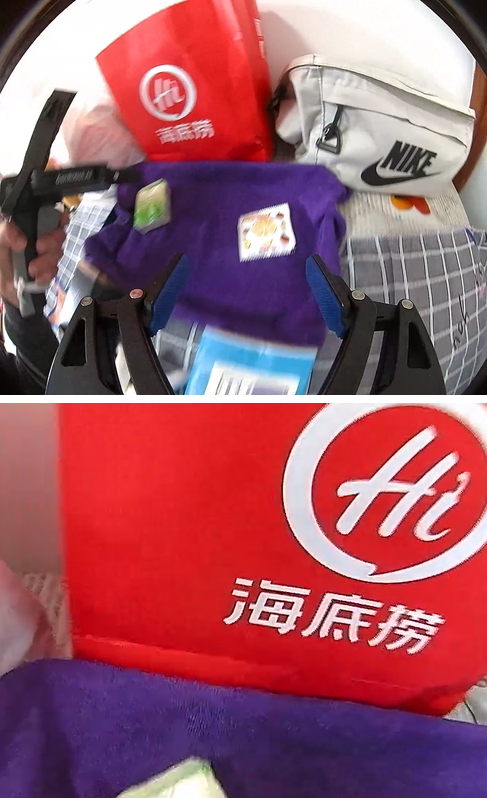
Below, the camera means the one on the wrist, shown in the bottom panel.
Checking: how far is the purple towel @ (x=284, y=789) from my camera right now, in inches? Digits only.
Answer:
8.4
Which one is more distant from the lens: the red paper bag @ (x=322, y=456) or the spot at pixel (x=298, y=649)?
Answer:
spot at pixel (x=298, y=649)
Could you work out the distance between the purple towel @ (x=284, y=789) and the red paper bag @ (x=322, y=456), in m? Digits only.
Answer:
0.160
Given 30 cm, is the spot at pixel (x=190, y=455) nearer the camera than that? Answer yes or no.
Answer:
yes
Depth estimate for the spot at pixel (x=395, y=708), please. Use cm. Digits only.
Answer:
24.0
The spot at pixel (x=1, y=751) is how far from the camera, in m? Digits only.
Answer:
0.154
